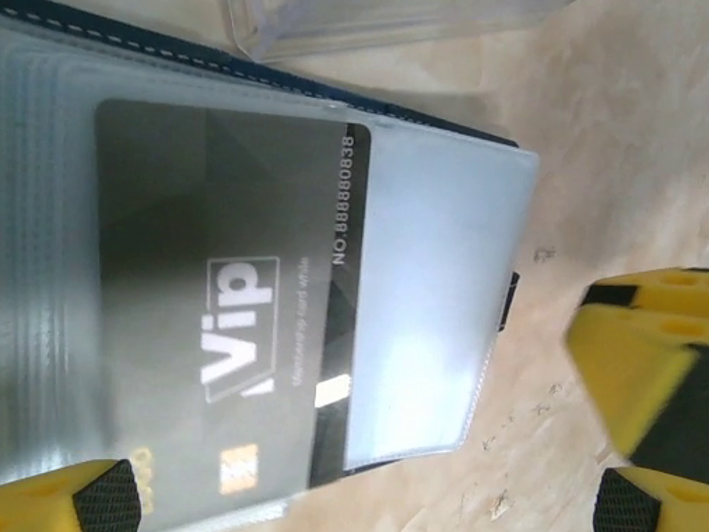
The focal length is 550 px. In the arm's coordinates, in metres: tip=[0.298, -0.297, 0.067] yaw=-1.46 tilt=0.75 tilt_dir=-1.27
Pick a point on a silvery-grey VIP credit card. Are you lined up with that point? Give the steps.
Silvery-grey VIP credit card: at (224, 216)
Spot straight below the gripper: (253, 407)
Error right in the image ≈ -0.003 m
Error up in the image ≈ 0.042 m
Image right, in the arm's axes = (cos(yaw), sin(yaw)) = (cos(-1.46), sin(-1.46)) = (0.111, -0.994)
Image up, in the arm's axes = (-sin(yaw), cos(yaw)) = (0.994, 0.111)
Move = error right × image right + error up × image up = -0.003 × (0.111, -0.994) + 0.042 × (0.994, 0.111) = (0.041, 0.008) m
New position = tip + move = (0.298, -0.297) + (0.041, 0.008) = (0.339, -0.289) m
Length of the move = √(0.041² + 0.008²) = 0.042 m
Lined up (within 0.02 m)? 0.042 ≥ 0.02, so no
